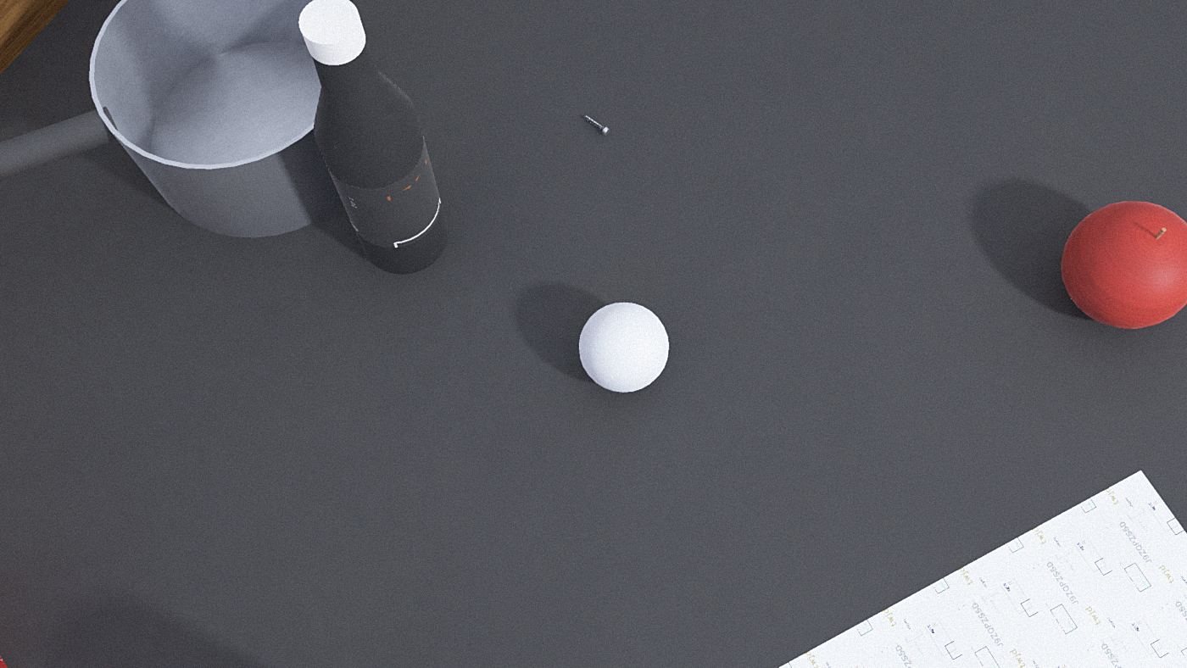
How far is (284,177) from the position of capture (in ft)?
2.369

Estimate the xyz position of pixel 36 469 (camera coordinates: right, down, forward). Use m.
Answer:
(-0.354, 0.086, 0.717)

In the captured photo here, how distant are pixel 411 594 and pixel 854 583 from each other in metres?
0.268

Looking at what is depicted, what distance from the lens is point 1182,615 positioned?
26.52 inches

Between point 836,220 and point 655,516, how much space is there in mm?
244

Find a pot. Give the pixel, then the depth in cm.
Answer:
[203,113], 81.5 cm

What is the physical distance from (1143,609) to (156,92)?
29.00 inches

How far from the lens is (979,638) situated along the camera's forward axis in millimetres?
670

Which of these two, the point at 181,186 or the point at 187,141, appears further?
the point at 187,141

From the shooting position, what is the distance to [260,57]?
83.4 centimetres

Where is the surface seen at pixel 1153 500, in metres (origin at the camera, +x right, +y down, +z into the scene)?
(0.348, 0.103, 0.701)

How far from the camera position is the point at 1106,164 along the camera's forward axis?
79.5 cm

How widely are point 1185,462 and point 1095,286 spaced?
126 millimetres

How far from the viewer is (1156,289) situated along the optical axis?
2.252ft

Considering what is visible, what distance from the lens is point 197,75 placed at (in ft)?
2.717

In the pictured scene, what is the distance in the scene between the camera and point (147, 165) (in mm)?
712

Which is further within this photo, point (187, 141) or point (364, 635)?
point (187, 141)
